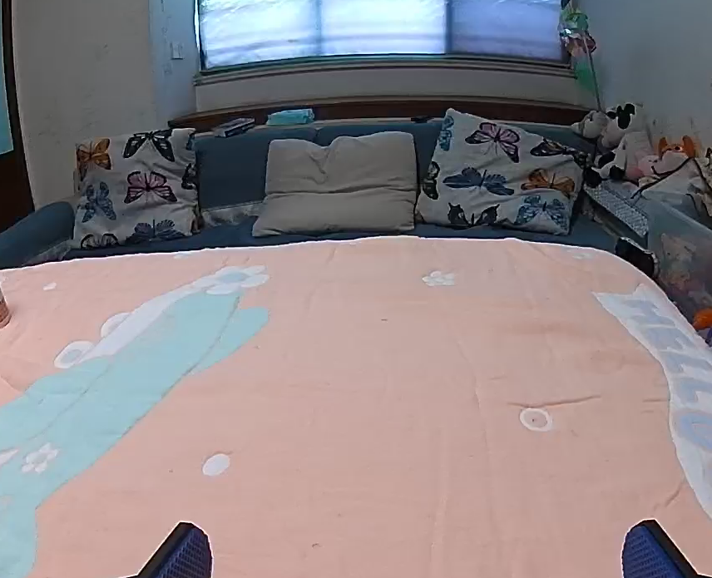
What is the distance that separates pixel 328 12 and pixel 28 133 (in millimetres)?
1656

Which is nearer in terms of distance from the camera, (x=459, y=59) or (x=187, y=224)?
(x=187, y=224)

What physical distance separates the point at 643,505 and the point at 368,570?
178 mm

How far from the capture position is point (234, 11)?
99.41 inches

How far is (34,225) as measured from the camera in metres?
1.796

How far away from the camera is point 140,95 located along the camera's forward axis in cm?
205.7

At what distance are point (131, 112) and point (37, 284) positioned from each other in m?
1.663

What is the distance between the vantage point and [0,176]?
7.747ft

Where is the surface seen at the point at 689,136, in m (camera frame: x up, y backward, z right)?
(0.600, -1.483, 1.144)

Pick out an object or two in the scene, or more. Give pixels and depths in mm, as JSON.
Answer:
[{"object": "pink quilt", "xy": [382, 450], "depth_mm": 334}, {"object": "blue sofa", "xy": [240, 167], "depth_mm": 2037}]

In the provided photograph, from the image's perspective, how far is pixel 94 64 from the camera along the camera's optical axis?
198.4 cm

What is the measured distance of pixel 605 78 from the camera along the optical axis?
6.957 feet

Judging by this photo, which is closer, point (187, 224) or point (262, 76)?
point (187, 224)

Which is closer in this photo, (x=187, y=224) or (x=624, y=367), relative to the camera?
(x=624, y=367)

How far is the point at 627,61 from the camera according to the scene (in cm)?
189.3

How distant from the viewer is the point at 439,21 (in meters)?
2.512

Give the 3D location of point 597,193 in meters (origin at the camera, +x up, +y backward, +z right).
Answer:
(0.402, -1.809, 0.915)

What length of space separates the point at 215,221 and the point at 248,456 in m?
1.875
